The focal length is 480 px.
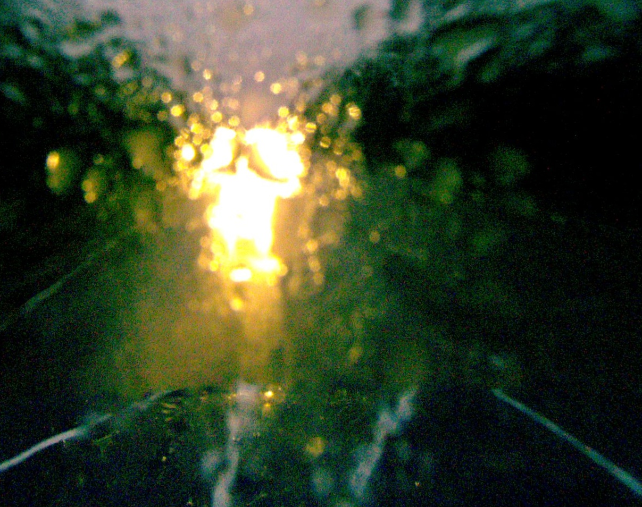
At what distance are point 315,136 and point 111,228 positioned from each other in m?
68.9

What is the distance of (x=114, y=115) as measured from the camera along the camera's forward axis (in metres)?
28.5

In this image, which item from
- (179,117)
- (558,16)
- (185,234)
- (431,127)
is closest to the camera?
(185,234)

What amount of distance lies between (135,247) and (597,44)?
50.8 ft

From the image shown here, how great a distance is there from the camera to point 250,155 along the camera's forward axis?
2169 centimetres

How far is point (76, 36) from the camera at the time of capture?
45.6m

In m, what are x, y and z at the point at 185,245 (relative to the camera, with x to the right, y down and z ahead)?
(-2.17, -0.10, 7.69)

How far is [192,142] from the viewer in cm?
5429

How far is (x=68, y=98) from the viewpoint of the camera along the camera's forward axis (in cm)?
2548

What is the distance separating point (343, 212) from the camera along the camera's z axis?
10.9 m

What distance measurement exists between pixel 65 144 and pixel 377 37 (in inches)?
1024

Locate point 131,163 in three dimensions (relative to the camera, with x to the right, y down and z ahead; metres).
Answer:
(-11.34, -5.17, 27.54)

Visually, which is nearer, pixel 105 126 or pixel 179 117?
pixel 105 126

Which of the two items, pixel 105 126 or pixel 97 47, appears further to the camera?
pixel 97 47

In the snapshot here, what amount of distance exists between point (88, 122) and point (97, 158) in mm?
3852

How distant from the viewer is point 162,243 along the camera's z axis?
784cm

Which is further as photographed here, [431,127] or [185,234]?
[431,127]

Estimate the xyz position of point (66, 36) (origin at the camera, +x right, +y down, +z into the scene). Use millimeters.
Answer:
(-24867, -20701, 41479)

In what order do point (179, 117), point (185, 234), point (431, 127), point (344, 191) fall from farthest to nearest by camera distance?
point (179, 117) > point (431, 127) > point (344, 191) > point (185, 234)

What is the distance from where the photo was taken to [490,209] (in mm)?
11130

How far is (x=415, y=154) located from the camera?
1114 inches

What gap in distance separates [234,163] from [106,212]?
1105cm

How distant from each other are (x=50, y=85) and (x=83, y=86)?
1855 millimetres
